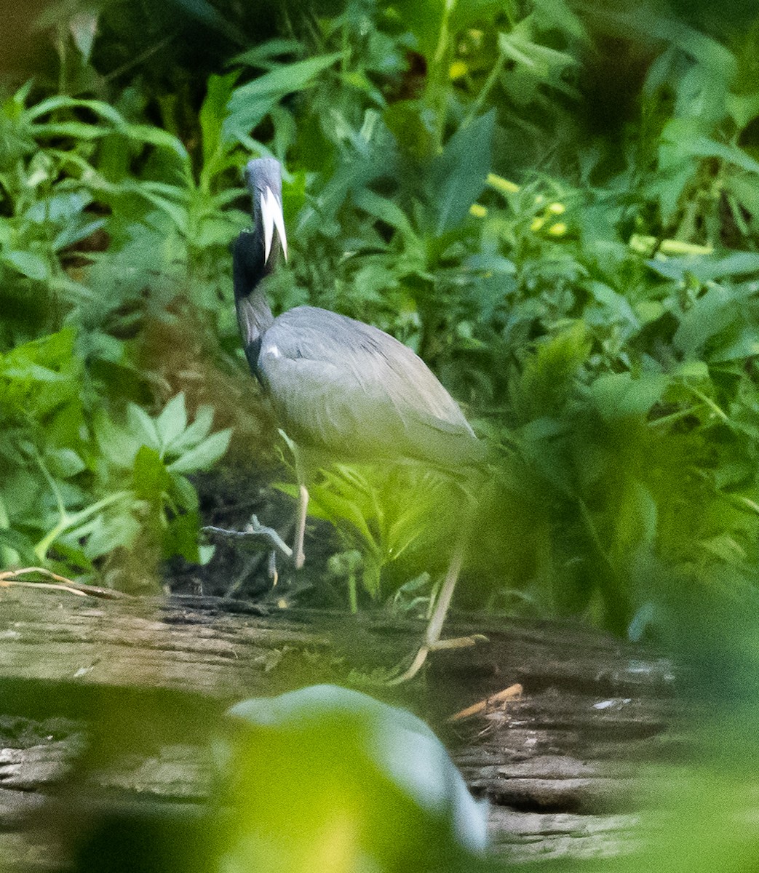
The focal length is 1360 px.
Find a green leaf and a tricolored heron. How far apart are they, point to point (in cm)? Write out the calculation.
Green leaf: at (461, 173), depth ≈ 114.0 cm
Tricolored heron: at (340, 378), depth ≈ 114.7 cm
Offset in the image plane ≈ 19.9 cm
Depth offset = 114.7 - 114.0 = 0.7 cm
Straight-line distance = √(offset in the image plane² + depth offset²) = √(19.9² + 0.7²) = 19.9 cm
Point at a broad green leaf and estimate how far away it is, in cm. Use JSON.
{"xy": [270, 92], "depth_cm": 130.5}
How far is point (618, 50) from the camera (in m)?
0.88
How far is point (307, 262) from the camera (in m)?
1.29
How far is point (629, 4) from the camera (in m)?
0.88
